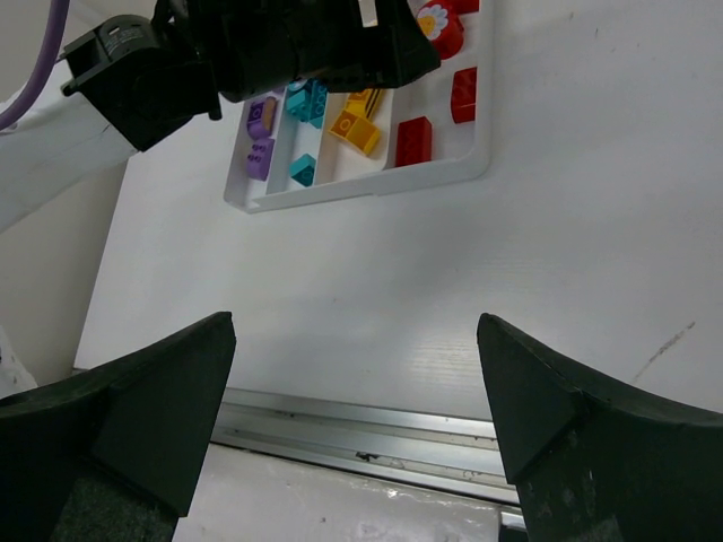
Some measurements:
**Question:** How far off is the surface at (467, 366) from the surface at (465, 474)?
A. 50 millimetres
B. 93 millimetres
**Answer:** B.

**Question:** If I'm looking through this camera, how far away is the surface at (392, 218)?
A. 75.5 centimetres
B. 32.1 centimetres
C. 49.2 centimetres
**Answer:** C.

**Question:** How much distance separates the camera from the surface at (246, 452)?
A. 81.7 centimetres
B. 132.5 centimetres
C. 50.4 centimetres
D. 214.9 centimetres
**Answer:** C.

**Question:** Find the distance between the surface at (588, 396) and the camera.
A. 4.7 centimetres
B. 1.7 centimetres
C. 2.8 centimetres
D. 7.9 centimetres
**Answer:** D.

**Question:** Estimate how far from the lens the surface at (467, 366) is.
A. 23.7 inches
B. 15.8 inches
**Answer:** B.

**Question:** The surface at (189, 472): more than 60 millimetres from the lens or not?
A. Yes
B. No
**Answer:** A.

